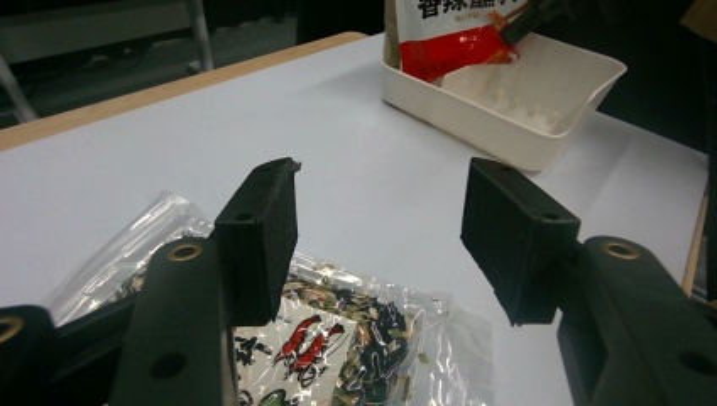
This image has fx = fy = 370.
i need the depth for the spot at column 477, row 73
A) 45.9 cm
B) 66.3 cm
A
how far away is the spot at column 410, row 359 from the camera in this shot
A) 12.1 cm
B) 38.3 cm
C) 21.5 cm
C
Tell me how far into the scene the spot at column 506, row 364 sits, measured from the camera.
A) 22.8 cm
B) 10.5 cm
A
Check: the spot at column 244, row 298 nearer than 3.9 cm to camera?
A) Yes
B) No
B
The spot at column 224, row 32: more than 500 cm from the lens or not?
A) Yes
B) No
B
